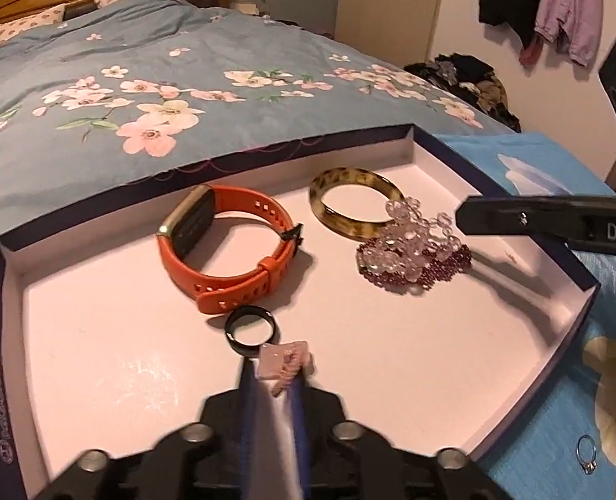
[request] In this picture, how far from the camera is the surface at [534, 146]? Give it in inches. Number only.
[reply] 15.1
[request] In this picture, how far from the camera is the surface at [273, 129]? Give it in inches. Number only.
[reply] 16.4
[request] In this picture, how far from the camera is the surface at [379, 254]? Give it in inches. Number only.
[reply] 6.9
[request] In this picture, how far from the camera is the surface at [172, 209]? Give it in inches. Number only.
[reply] 7.0
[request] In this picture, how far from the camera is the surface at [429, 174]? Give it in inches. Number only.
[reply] 10.1
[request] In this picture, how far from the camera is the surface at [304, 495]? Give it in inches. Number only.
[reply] 2.5
